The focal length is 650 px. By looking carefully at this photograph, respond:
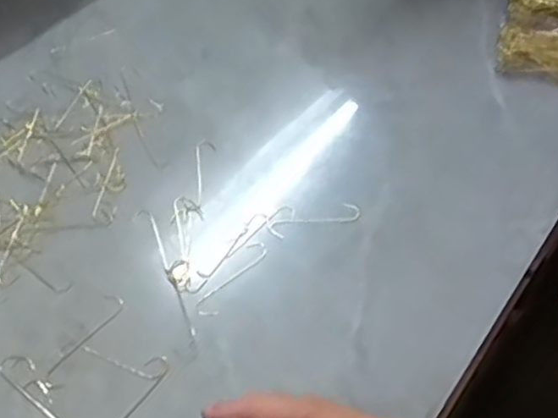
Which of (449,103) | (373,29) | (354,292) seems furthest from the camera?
(373,29)

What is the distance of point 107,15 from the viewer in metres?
0.592

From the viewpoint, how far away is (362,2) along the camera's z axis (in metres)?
0.620

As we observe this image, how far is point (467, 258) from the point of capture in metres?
0.450

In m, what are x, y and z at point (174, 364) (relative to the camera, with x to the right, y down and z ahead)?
(-0.062, 0.092, 0.395)

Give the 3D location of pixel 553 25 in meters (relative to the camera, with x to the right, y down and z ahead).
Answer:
(0.254, -0.170, 0.588)

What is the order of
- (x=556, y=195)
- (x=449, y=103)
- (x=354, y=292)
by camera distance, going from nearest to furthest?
(x=354, y=292) → (x=556, y=195) → (x=449, y=103)

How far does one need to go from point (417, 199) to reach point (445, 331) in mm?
100

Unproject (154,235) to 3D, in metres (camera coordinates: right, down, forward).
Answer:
(-0.085, 0.018, 0.446)

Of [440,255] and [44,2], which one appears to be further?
[44,2]

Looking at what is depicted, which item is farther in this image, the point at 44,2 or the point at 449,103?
the point at 44,2

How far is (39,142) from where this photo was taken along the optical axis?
491 mm

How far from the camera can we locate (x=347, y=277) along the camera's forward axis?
0.431m

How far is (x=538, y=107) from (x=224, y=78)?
0.860 ft

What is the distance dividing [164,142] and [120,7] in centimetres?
18.2

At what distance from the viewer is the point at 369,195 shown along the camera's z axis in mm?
468

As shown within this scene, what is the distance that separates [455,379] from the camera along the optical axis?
1.303 feet

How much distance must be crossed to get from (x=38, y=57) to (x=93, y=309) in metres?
0.250

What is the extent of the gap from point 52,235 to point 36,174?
0.056 meters

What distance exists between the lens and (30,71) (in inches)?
21.21

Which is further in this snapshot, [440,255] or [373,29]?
[373,29]

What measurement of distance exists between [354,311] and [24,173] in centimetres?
25.7

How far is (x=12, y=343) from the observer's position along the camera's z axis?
1.311ft
